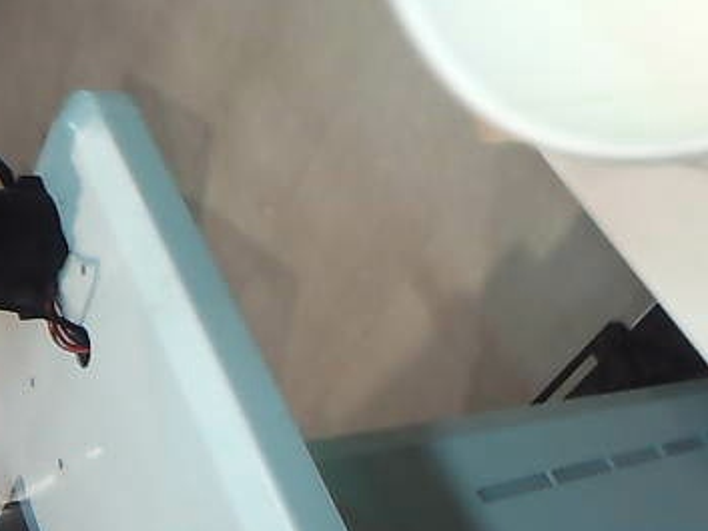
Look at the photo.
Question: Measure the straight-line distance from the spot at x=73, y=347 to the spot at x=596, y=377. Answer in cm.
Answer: I get 64.7 centimeters.

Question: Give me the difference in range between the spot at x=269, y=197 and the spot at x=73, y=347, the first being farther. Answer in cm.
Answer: Approximately 120.0 centimeters.

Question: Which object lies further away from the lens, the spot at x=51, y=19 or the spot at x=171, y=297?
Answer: The spot at x=51, y=19, I'd say.

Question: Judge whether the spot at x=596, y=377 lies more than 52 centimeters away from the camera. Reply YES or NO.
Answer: YES

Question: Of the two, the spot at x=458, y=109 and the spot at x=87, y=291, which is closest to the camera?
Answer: The spot at x=87, y=291 is closer.

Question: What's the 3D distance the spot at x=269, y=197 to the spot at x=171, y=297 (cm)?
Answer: Roughly 126.4 centimeters.

